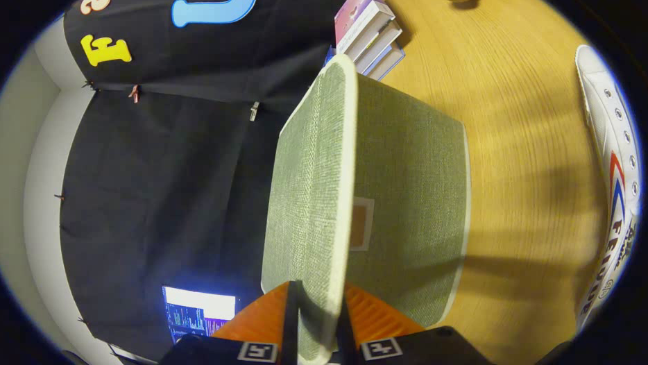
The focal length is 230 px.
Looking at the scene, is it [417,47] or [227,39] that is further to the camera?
[227,39]

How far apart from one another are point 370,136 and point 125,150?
1228 mm

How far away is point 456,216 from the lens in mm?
206

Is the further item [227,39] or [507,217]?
[227,39]

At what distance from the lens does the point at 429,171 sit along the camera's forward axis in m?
0.193

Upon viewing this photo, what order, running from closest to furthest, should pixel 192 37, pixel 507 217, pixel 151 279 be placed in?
pixel 507 217, pixel 192 37, pixel 151 279

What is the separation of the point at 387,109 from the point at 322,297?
166 mm

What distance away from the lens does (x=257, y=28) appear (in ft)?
1.946

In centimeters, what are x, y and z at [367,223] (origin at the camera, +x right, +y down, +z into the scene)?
(3.2, 3.4, 16.2)

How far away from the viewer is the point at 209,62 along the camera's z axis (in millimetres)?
754

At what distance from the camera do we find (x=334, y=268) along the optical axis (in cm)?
10.2

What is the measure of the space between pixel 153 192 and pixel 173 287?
50.4 centimetres

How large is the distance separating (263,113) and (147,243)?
924 mm

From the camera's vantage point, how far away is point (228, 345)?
5.8cm

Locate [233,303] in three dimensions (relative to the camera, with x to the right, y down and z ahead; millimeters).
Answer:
(-379, 586, 780)

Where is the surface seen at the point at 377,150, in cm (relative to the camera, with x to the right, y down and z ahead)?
(4.1, -2.8, 17.0)

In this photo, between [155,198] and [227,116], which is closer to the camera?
[155,198]

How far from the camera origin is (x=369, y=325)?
8.2 centimetres

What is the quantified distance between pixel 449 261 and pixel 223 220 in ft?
3.089

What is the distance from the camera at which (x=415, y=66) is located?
325 mm

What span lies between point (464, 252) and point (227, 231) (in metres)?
0.945

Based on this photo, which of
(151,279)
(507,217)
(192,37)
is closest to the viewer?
(507,217)

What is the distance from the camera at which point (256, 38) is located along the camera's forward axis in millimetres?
651
